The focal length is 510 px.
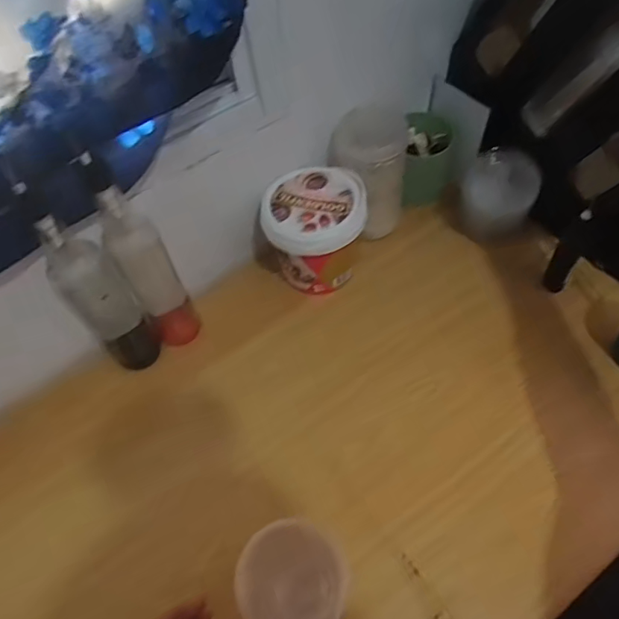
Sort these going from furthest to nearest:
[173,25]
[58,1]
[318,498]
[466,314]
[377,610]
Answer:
1. [466,314]
2. [318,498]
3. [377,610]
4. [173,25]
5. [58,1]

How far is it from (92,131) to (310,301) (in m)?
0.36

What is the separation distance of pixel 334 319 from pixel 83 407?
0.34 meters

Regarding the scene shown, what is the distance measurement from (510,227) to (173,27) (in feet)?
1.59

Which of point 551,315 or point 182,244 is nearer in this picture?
point 551,315

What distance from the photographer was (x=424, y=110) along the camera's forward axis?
0.74 metres

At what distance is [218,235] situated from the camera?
0.74 metres

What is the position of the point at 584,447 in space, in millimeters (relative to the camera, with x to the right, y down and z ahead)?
(305, 153, 565)

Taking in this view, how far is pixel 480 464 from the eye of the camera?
0.58 m

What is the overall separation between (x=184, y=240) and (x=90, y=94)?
0.29 m

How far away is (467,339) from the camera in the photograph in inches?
25.52

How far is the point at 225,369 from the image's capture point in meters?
0.70

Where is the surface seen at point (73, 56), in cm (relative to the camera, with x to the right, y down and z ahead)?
(-20.5, -22.0, 44.2)

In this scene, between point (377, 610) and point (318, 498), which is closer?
point (377, 610)

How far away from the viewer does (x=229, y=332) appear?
720 millimetres

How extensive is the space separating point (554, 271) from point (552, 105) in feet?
0.67

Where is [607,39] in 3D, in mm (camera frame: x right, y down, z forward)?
(306, -278, 524)

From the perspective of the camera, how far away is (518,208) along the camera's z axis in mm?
692

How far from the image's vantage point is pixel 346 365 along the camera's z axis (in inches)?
27.63

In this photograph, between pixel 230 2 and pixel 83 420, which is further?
pixel 83 420

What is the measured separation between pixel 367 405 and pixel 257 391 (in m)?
0.15

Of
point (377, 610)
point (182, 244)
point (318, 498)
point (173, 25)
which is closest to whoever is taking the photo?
point (173, 25)

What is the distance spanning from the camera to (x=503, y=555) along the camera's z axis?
0.52 m
